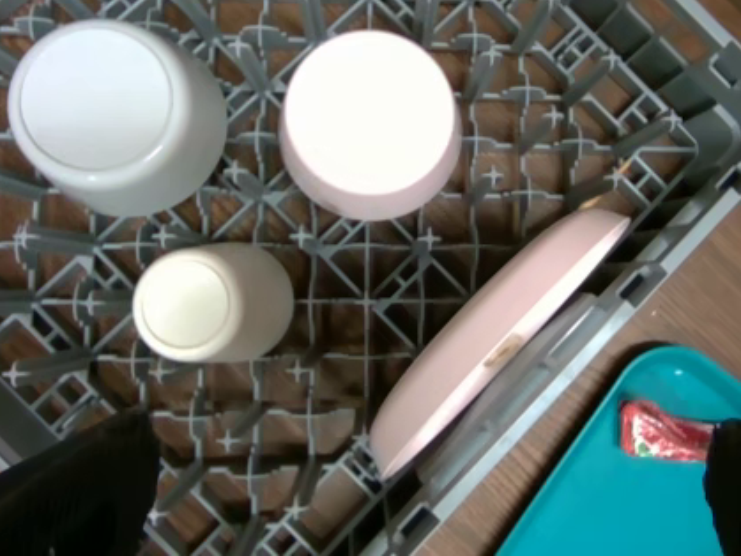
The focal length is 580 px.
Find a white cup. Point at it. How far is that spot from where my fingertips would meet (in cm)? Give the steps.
Where the fingertips would meet: pixel (429, 442), depth ≈ 9.5 cm
White cup: pixel (117, 101), depth ≈ 31.4 cm
Ahead = object depth − fingertip depth = 31.4 − 9.5 = 21.9 cm
Right of the fingertips ≈ -17.4 cm
Down from the fingertips ≈ -10.9 cm
Total distance = √(ahead² + right² + down²) = √(21.9² + (-17.4)² + (-10.9)²) = 30.0 cm
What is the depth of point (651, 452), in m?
0.418
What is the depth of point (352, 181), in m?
0.328
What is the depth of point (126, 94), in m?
0.315
